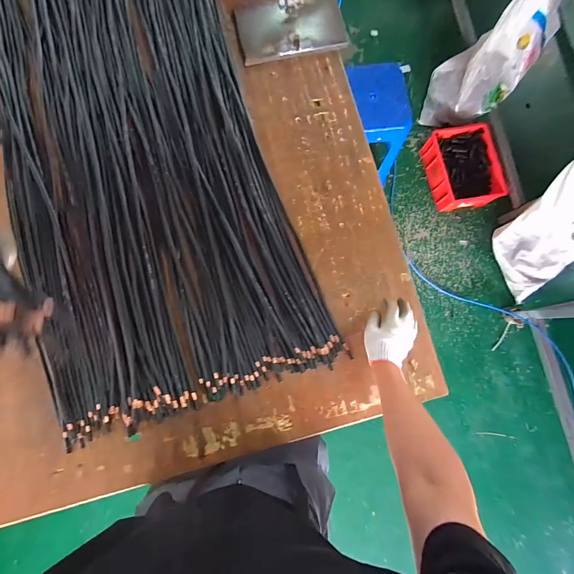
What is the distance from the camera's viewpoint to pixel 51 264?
0.705 meters

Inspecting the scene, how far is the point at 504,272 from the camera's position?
1510mm

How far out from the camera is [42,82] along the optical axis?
2.485 feet

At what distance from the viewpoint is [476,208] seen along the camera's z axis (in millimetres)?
1478

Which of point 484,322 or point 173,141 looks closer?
point 173,141

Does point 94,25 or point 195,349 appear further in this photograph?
point 94,25

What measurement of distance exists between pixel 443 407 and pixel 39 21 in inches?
84.05

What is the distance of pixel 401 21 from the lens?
170.7cm

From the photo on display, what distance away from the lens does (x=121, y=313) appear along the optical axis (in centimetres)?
67.7

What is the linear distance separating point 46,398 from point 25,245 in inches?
14.44

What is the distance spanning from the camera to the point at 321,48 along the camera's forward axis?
784 millimetres

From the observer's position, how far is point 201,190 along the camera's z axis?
73.0 cm

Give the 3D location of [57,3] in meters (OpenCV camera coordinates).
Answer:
(-0.623, -0.768, 0.781)

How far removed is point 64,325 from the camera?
686 mm

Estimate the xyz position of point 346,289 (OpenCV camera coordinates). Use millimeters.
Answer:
(154, 6, 739)

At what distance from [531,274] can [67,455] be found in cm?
189.5

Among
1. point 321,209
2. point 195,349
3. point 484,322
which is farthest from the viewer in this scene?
point 484,322

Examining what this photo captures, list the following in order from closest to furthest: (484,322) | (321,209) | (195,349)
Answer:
1. (195,349)
2. (321,209)
3. (484,322)

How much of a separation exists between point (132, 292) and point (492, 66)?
1.813 meters

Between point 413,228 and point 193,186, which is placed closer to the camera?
point 193,186

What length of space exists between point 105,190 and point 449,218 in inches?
61.35

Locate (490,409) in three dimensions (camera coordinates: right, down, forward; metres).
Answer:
(1.024, 0.618, 1.449)

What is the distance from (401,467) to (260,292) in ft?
1.437
